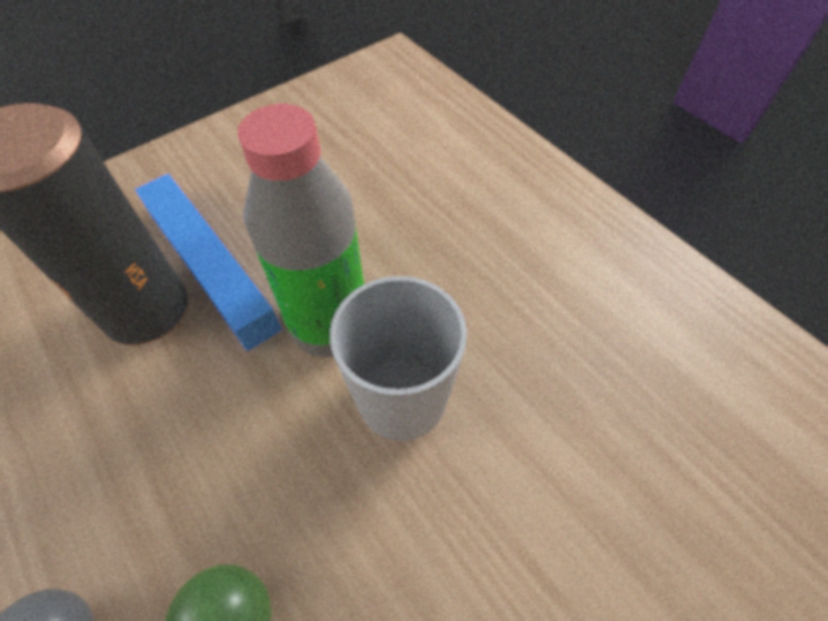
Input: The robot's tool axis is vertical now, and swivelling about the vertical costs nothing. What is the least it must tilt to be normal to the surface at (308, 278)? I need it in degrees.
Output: Around 90 degrees.
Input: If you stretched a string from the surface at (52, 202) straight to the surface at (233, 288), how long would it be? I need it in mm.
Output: Around 105 millimetres.
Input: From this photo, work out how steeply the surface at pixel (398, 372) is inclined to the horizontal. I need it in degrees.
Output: Around 0 degrees.
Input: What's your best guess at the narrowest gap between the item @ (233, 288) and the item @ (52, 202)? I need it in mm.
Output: Around 8 millimetres.
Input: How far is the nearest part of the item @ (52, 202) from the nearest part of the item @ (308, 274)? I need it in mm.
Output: Around 63 millimetres.
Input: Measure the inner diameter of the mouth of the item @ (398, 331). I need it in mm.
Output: Around 56 millimetres.
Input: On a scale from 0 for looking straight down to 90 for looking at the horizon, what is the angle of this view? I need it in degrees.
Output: Around 32 degrees.
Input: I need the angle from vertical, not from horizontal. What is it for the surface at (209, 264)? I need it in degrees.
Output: Around 90 degrees.
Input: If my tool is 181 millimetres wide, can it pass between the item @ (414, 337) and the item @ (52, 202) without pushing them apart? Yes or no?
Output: No.
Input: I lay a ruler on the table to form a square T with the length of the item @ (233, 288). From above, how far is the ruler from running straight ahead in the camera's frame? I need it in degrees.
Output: Around 51 degrees.
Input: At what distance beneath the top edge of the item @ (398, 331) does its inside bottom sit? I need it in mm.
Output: Around 72 millimetres.
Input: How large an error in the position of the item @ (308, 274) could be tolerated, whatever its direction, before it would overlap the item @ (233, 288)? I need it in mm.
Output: Around 4 millimetres.
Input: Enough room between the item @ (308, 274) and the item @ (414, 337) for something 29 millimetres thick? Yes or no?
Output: No.
